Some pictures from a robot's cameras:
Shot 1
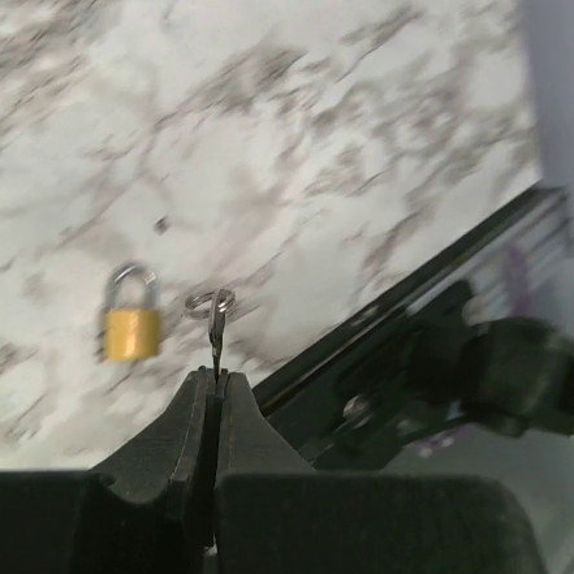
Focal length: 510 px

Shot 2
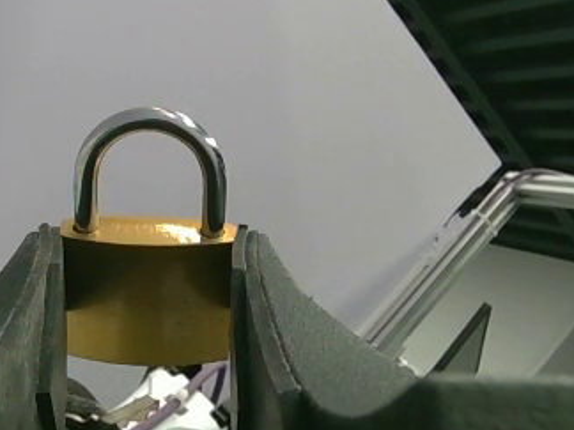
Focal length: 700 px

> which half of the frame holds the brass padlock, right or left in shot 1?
left
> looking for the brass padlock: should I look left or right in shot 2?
left
